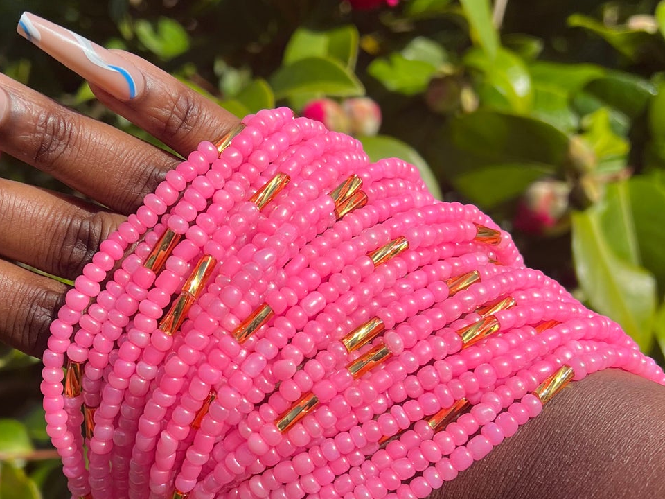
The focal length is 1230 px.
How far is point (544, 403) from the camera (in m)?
0.30
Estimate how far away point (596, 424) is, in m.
0.29
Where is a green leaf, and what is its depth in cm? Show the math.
Position in the image: (611, 277)
Endpoints: (573, 212), (648, 342)
Apparent span = √((648 - 573)² + (342 - 212)²) = 150 px
Real span ≈ 5.4 cm
Distance from the camera = focal length · real span / apparent span = 1230 · 5.4 / 150 = 44.3 cm
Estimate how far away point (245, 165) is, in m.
0.31
